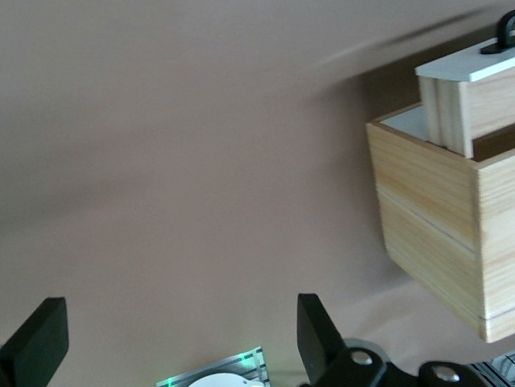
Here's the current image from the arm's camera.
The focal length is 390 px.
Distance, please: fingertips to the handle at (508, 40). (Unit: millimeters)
I estimate 443 mm.
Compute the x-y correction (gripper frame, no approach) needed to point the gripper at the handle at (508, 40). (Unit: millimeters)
Move the gripper 324 mm to the right and 161 mm up.
